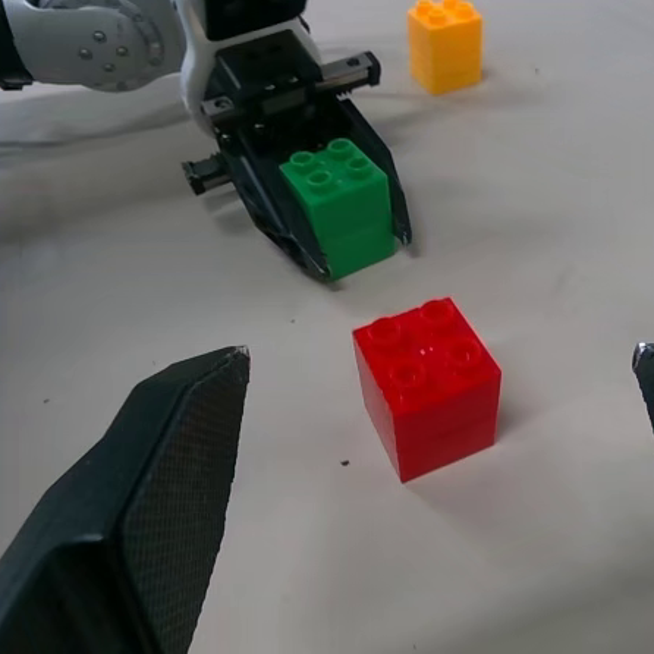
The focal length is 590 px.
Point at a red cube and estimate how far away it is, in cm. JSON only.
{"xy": [428, 374], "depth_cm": 14.8}
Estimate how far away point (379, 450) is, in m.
0.173
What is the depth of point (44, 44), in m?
0.252
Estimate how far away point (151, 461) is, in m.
0.064
